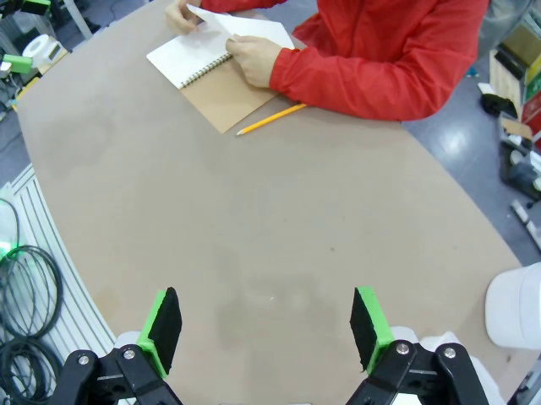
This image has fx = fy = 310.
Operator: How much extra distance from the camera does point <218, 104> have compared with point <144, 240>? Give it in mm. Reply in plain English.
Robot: It's 72 mm deeper.
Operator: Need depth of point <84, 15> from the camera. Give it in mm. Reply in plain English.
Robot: I'd estimate 1921 mm.
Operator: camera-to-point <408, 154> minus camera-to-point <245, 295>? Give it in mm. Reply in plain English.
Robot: 66 mm behind.
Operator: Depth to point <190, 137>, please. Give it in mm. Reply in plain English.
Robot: Close to 504 mm.
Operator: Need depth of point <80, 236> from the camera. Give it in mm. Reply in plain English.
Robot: It's about 453 mm away.
